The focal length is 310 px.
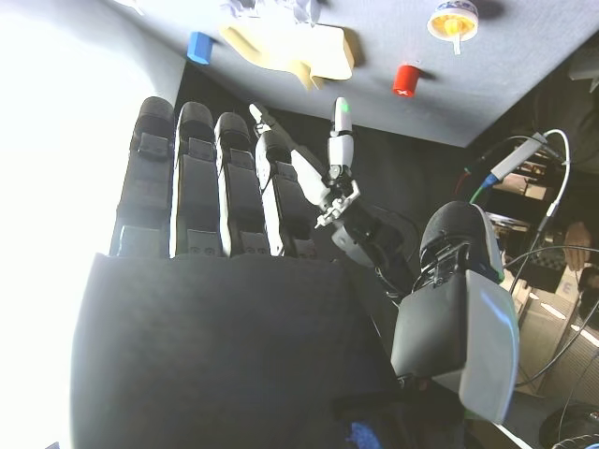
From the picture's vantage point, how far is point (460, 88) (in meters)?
0.429

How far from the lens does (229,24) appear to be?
40.9 cm

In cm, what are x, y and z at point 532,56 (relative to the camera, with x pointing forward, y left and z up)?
(31.5, -23.3, 19.9)

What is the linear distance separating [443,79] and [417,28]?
0.119 m

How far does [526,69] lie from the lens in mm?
341

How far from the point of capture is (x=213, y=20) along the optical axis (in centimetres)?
40.5

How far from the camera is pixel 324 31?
36.3cm

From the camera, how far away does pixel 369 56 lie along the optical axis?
1.329ft

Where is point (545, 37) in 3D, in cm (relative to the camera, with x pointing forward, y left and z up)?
(27.9, -22.0, 19.5)

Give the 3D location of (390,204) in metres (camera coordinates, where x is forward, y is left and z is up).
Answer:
(0.845, -0.221, 0.115)

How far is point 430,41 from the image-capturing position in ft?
1.101

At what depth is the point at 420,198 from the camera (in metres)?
0.845

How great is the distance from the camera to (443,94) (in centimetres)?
46.5
